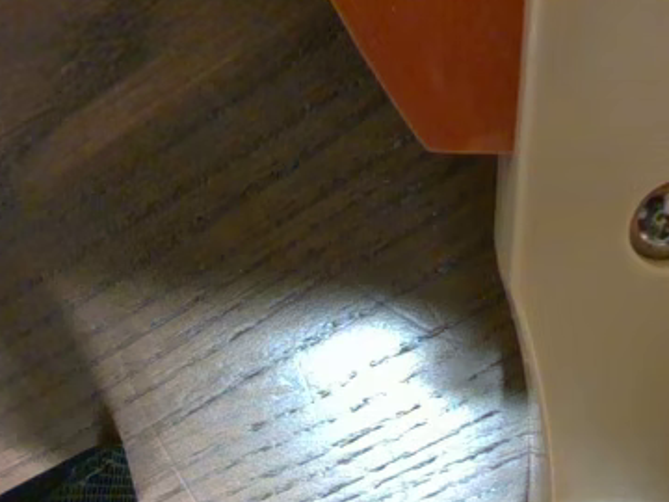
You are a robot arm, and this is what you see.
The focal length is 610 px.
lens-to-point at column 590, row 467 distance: 0.07 m
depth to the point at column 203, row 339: 0.09 m
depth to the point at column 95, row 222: 0.08 m
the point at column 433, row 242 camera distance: 0.08 m
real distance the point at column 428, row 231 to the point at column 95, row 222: 0.04 m
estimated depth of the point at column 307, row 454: 0.10 m
